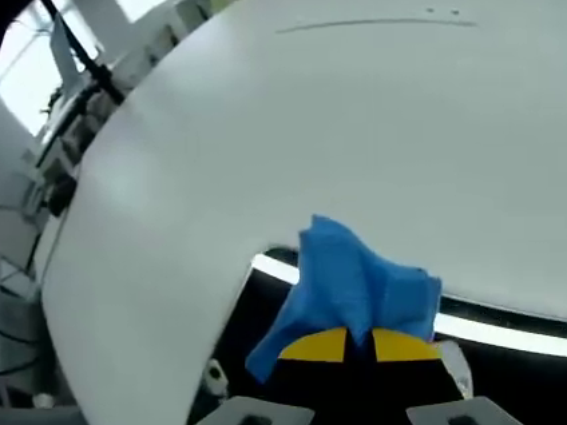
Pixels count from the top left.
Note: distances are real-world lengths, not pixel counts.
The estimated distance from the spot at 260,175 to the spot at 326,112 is 77mm.
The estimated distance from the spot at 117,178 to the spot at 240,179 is 249mm.
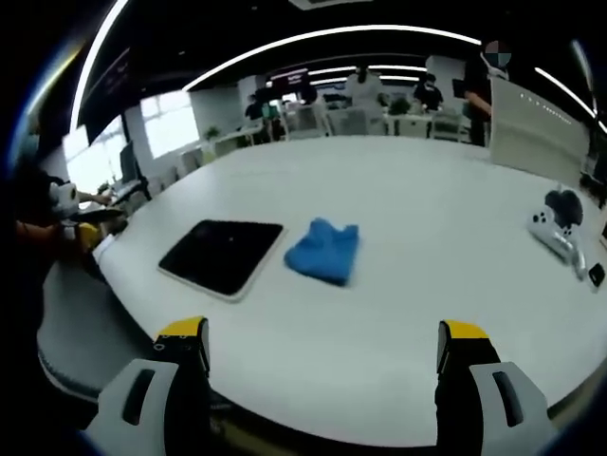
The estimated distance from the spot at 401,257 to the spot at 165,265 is 394mm.
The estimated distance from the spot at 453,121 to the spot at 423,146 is 2283mm.
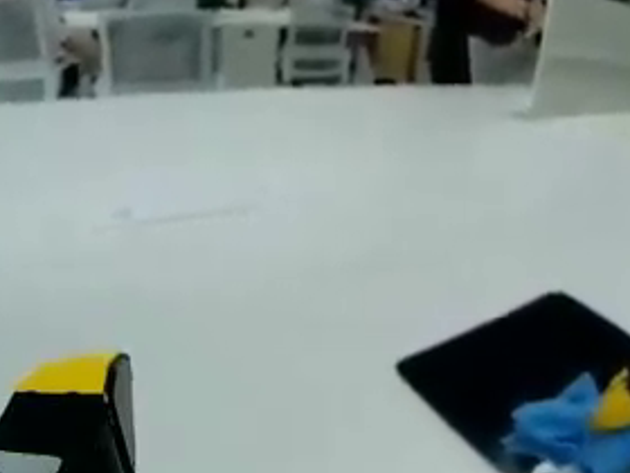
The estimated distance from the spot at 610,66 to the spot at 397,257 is 1185mm.
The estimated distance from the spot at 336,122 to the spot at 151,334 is 700mm.
